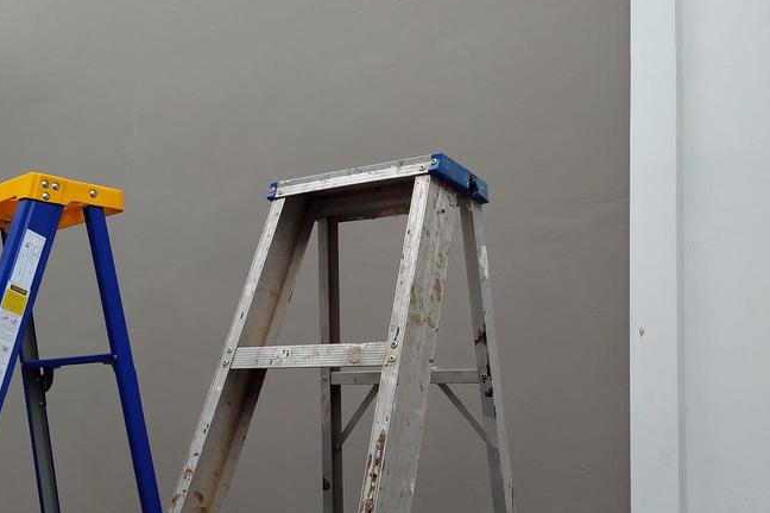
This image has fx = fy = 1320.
Prompt: What's the overall length of the blue ladder top cap located at (433, 166) in centimeters?
Response: Approximately 34 cm.

Prompt: Find the depth of the yellow ladder top cap located at (30, 189). In centimeters, please.
Response: It's roughly 228 cm from the lens.

Prompt: What's the camera depth reading for the blue ladder top cap located at (433, 166) in centimeters?
Response: 205 cm or so.

Prompt: Can you tell how far the white instruction label located at (4, 334) is from the camera in centimeters?
Response: 220 cm or so.

